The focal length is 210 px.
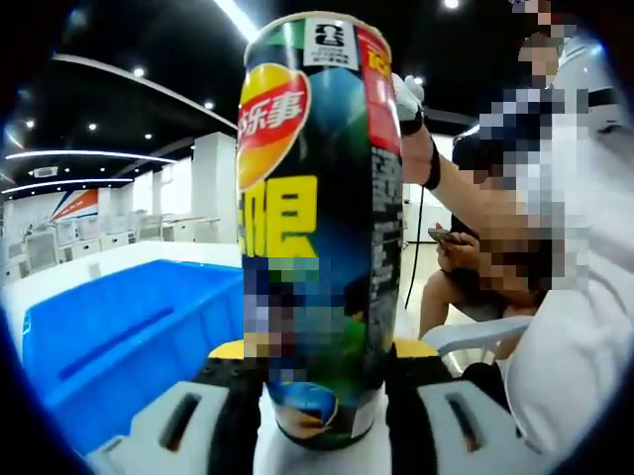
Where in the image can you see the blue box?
(129, 336)

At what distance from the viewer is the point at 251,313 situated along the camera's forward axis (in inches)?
2.58

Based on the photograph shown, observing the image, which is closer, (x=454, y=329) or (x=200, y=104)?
(x=454, y=329)

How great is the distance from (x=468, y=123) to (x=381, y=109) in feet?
16.031

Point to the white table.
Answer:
[89,267]

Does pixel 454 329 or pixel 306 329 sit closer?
pixel 306 329

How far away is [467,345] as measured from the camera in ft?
0.879

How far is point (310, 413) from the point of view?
65mm

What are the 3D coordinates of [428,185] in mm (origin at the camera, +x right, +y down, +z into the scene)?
(151, -80, 267)

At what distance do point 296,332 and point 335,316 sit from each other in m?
0.014

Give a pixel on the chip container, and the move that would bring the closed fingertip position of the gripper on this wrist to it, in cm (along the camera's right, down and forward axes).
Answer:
(319, 228), offset (0.1, -5.4, -6.8)

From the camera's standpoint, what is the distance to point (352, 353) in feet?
0.204

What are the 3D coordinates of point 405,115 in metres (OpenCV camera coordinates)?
(0.087, -0.134, 0.180)

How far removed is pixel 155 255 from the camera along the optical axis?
51.8 centimetres

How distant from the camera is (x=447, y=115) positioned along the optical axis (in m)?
3.009

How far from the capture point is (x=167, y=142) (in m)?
3.424

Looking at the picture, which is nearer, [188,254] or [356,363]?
[356,363]

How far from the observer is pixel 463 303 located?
760 mm

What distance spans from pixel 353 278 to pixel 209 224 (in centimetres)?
387.3

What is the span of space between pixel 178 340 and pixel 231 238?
4.429m
